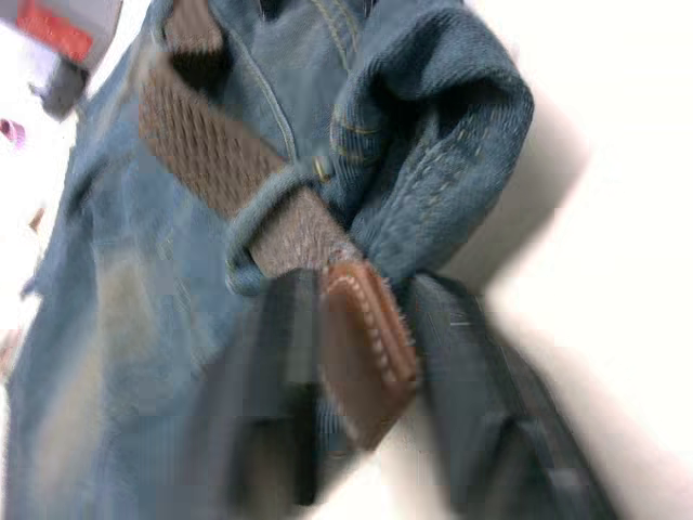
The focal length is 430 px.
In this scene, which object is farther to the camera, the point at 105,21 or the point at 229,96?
the point at 105,21

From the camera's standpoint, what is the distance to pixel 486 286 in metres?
0.099

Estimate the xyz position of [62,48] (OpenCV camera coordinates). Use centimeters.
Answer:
(-38.1, -28.2, 56.3)

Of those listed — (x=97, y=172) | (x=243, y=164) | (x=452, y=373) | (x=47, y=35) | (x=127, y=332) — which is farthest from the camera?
(x=47, y=35)

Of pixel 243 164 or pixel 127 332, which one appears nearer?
pixel 243 164

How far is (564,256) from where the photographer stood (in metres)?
0.087

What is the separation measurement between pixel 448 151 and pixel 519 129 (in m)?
0.014

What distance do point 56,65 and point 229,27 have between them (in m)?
0.594

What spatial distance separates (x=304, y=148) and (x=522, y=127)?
75 mm

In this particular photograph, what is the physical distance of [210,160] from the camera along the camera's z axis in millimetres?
149

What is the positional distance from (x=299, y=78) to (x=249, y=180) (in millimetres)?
42

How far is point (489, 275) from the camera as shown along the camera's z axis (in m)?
0.099

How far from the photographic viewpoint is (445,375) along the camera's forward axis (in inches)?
2.71

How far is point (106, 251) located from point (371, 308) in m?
0.213

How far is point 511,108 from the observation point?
0.076 meters

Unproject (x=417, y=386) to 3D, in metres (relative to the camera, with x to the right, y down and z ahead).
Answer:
(0.012, 0.022, 0.073)

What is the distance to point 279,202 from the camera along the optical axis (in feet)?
0.401

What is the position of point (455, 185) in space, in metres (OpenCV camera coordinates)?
(0.022, -0.014, 0.083)

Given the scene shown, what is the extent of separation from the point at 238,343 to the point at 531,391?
0.047 metres

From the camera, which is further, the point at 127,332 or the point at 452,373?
the point at 127,332

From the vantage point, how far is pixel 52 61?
0.614m

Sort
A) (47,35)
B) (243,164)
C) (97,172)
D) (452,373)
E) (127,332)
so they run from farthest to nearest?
(47,35), (97,172), (127,332), (243,164), (452,373)

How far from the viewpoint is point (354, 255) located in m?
0.096
